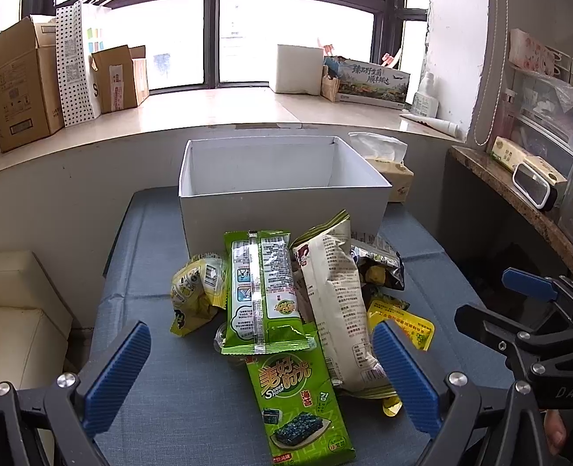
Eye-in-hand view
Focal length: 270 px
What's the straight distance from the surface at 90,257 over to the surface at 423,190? about 0.991 m
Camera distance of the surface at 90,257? about 0.593 m
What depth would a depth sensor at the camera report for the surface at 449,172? about 0.734 m
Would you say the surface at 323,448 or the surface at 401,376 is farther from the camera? the surface at 323,448
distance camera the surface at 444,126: about 0.701 m
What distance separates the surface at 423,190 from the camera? about 0.753 m
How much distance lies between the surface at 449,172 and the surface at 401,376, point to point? about 0.846 m
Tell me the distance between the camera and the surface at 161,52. about 0.789 m
